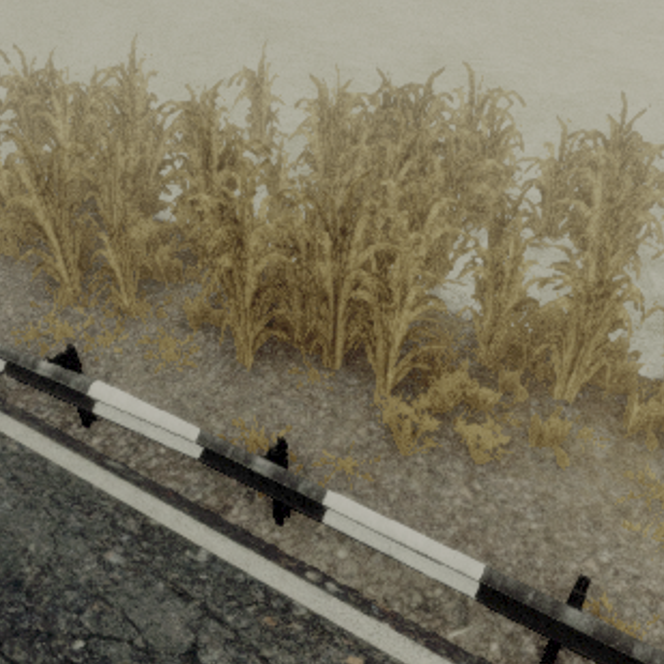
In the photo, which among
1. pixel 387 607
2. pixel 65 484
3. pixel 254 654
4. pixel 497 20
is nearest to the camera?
pixel 254 654

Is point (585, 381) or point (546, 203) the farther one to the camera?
point (546, 203)

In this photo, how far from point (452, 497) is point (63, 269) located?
464 centimetres

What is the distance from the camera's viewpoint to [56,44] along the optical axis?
15.7 meters

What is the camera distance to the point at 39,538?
16.2 ft

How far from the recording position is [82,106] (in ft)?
30.4

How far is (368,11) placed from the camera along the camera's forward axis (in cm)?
1730

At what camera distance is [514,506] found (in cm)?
556

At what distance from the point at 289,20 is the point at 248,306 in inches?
514

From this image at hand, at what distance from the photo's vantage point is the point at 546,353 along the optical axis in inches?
278

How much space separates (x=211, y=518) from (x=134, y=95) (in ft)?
23.0

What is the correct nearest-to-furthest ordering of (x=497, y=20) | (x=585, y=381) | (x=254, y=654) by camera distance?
(x=254, y=654) < (x=585, y=381) < (x=497, y=20)

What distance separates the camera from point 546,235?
8789 millimetres

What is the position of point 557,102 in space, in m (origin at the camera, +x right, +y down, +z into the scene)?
(3.99, -4.16, 12.87)

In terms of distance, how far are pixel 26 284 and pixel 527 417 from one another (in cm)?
555

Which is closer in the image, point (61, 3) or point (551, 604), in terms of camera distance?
point (551, 604)

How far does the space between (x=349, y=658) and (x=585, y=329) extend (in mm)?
3240

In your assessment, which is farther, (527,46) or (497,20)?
(497,20)

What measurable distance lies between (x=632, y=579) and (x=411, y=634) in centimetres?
169

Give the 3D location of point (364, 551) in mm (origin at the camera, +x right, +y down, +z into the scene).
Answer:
(214, 1626, 5191)

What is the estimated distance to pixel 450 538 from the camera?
17.5 feet

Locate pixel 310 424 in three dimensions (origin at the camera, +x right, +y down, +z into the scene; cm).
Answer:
(-22, 82, 614)

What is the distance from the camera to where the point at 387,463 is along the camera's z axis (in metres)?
5.84
